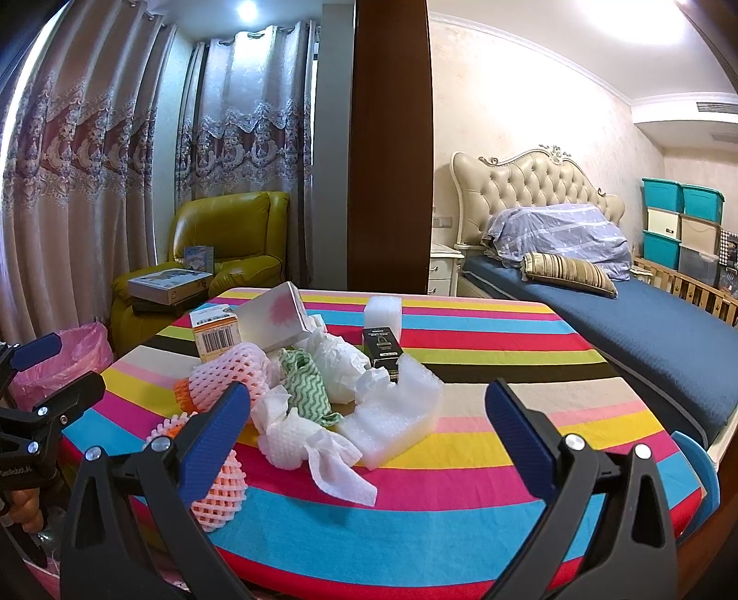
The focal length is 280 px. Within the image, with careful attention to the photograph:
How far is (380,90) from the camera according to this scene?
72.6cm

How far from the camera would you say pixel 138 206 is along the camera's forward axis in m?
1.232

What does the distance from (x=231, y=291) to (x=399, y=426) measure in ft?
1.989

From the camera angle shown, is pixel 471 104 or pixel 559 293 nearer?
pixel 559 293

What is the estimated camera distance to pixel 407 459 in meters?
0.225

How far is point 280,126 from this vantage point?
162.1cm

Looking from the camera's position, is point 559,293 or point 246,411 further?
point 559,293

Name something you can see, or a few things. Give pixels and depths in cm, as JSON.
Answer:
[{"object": "green-and-white zigzag cloth", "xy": [305, 378], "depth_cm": 26.2}]

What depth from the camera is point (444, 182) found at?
1.927 meters

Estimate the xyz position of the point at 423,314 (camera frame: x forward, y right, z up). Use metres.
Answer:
(0.540, 0.104, -0.019)

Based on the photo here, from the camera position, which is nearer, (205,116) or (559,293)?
(559,293)

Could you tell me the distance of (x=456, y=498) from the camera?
0.593ft

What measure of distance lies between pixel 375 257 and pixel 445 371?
61.2 centimetres

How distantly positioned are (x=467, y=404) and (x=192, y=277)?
137.0 centimetres

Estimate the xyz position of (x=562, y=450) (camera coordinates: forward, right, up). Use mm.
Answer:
(61, 57, -43)

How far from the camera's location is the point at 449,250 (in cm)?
192.9

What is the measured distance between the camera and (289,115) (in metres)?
1.575

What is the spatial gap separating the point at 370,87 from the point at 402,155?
26.2 centimetres
